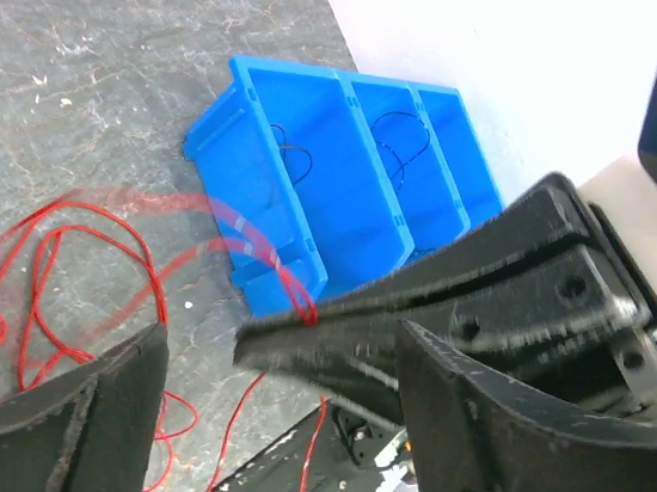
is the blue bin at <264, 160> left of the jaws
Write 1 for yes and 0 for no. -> 1
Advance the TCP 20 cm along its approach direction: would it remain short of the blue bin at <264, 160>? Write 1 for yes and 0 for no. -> 1
